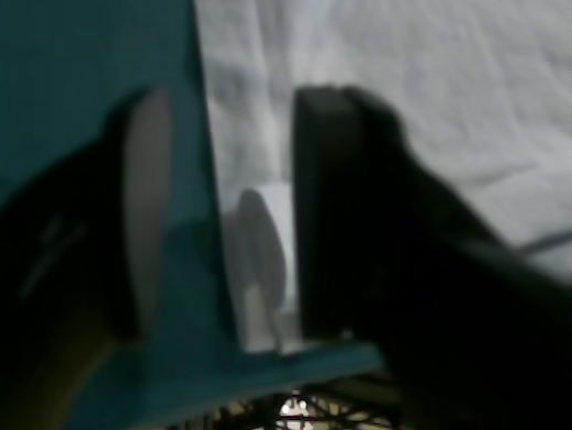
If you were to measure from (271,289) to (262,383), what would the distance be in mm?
41

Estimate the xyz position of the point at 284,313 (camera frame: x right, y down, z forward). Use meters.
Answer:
(-0.001, 0.040, 0.245)

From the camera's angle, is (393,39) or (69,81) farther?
(393,39)

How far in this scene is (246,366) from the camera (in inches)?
9.88

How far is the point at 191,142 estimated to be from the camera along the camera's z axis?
0.25 meters

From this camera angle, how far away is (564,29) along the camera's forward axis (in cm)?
34.7

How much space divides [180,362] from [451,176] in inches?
6.19

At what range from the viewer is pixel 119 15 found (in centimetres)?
24.9

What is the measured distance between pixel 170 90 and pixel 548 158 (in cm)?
20.2

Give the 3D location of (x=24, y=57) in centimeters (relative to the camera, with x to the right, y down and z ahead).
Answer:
(-10.6, -6.4, 23.2)

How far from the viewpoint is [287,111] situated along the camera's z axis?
0.27 m

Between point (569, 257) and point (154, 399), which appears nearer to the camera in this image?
point (154, 399)

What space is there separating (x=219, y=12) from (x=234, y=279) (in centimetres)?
12.0

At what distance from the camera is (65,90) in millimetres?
237

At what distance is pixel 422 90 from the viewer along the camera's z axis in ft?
0.99

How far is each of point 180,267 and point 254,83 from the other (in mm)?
88

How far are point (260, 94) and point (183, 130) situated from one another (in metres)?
0.04

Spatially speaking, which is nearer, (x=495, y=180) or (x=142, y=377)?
(x=142, y=377)

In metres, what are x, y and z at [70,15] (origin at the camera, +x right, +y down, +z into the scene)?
(-0.091, -0.084, 0.241)

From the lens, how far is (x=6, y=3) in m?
0.23

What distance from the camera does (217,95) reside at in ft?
0.85
